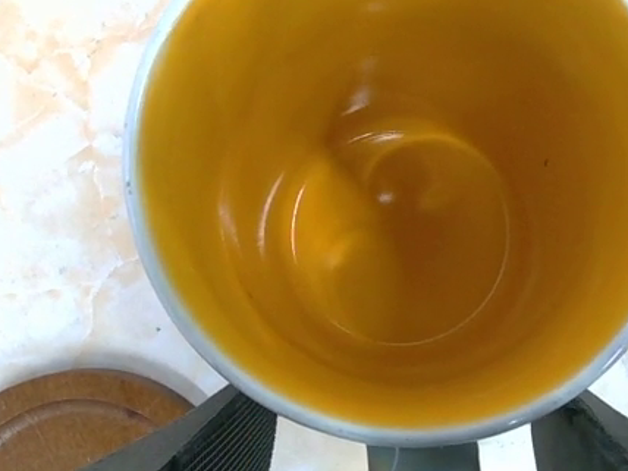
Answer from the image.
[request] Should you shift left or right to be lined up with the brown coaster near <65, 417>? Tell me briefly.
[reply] To bring the tool in line with the brown coaster near <65, 417>, nudge it left.
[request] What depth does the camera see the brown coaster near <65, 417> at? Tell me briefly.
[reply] The range from the camera to the brown coaster near <65, 417> is 21.2 centimeters.
